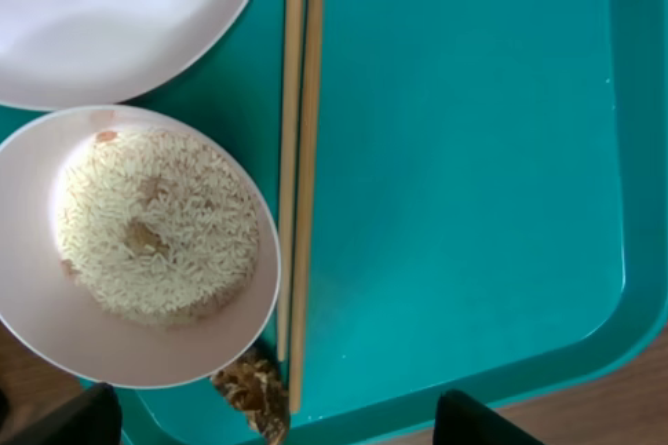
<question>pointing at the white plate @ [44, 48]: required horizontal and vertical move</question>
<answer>Shift it 9.4 centimetres to the left and 6.6 centimetres up.</answer>
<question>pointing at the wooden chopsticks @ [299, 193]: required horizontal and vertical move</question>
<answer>Shift it 1.0 centimetres to the right and 0.4 centimetres up.</answer>
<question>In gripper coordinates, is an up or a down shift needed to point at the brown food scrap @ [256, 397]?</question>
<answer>To aim directly at the brown food scrap @ [256, 397], the end effector must shift, in its own frame, down.</answer>
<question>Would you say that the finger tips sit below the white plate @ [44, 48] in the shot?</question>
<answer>Yes.</answer>
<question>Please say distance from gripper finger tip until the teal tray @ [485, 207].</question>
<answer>approx 16.5 centimetres</answer>
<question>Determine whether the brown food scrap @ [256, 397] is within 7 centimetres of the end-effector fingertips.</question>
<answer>No</answer>
